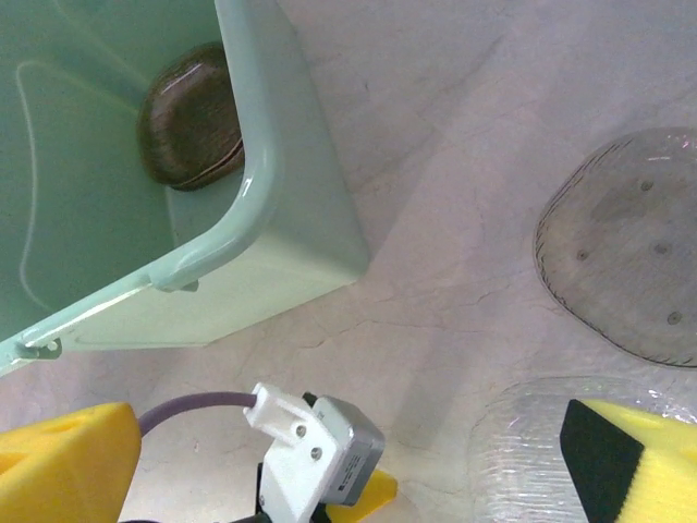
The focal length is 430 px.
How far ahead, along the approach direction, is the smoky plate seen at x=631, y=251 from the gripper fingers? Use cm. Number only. 19.5
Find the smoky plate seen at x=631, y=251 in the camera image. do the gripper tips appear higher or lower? lower
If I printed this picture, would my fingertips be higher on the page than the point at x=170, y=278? no
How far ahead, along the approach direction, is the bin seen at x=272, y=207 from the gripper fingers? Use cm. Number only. 11.0
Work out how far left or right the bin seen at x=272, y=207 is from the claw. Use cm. left by 3.3
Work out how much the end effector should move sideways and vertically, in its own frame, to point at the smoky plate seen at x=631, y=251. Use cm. right by 19.3, down by 4.7
